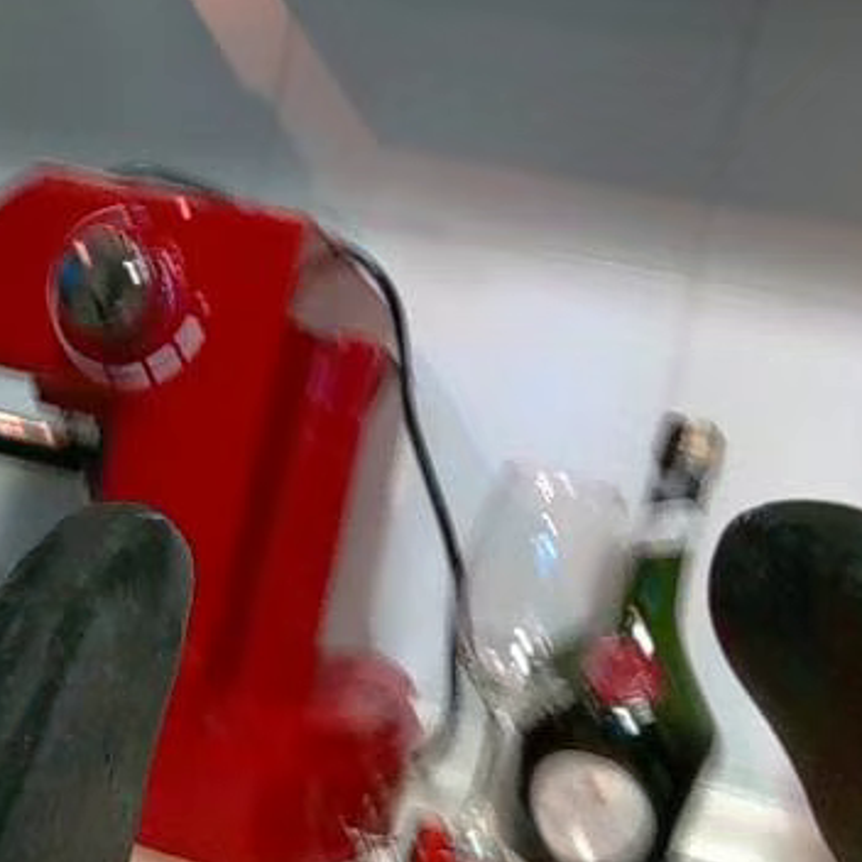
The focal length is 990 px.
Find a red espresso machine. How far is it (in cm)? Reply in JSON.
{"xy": [140, 295], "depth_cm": 41.7}
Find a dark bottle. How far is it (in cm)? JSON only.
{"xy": [613, 760], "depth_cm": 47.0}
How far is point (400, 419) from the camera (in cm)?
52.3
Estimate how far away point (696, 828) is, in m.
0.559
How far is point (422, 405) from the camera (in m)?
0.616
